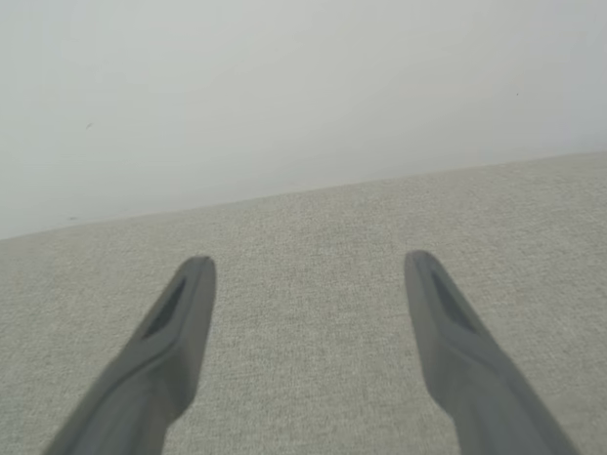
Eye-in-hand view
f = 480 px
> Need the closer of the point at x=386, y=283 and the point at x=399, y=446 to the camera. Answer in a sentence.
Of the two, the point at x=386, y=283 and the point at x=399, y=446, the one nearest the camera is the point at x=399, y=446.
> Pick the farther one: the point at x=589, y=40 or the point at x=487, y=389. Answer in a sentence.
Between the point at x=589, y=40 and the point at x=487, y=389, the more distant from the lens is the point at x=589, y=40.
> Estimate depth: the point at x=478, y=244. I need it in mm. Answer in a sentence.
The distance from the camera to the point at x=478, y=244 is 291 mm.
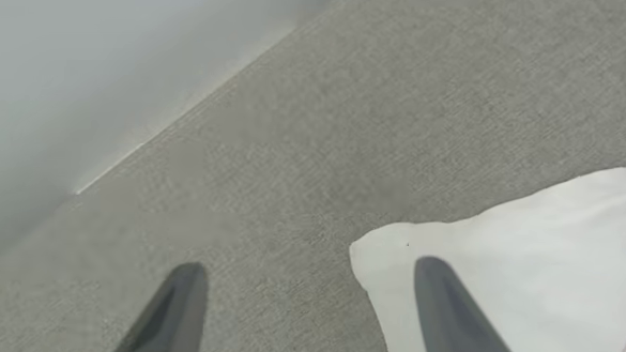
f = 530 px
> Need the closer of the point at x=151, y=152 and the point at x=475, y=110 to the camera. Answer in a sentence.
Of the two, the point at x=151, y=152 and the point at x=475, y=110, the one nearest the camera is the point at x=475, y=110.
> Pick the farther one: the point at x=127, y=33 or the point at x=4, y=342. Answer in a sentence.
Between the point at x=127, y=33 and the point at x=4, y=342, the more distant from the lens is the point at x=127, y=33.
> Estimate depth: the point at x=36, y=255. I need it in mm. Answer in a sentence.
The distance from the camera to the point at x=36, y=255 is 308 mm.
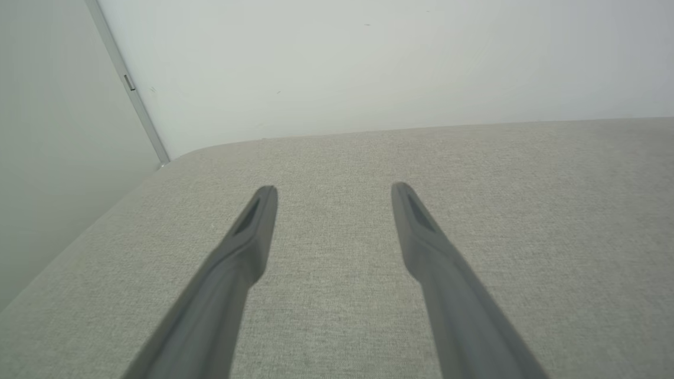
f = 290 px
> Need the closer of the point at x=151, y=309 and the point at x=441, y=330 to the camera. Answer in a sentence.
Of the two, the point at x=151, y=309 and the point at x=441, y=330, the one nearest the camera is the point at x=441, y=330.
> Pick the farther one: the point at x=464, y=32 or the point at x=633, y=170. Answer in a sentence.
Between the point at x=464, y=32 and the point at x=633, y=170, the more distant from the lens is the point at x=464, y=32.
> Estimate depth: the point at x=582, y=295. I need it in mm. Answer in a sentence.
The distance from the camera to the point at x=582, y=295 is 198 mm.
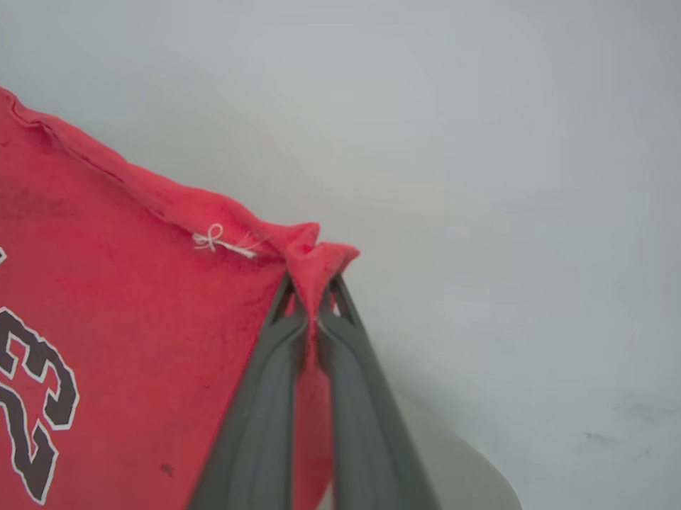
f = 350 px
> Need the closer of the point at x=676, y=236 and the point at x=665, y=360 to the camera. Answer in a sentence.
Of the two, the point at x=676, y=236 and the point at x=665, y=360, the one nearest the camera is the point at x=676, y=236.
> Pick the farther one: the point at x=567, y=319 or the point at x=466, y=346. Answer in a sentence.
Between the point at x=567, y=319 and the point at x=466, y=346, the more distant from the lens is the point at x=466, y=346.
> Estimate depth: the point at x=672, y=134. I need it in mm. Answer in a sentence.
The distance from the camera to the point at x=672, y=134 is 317 mm.
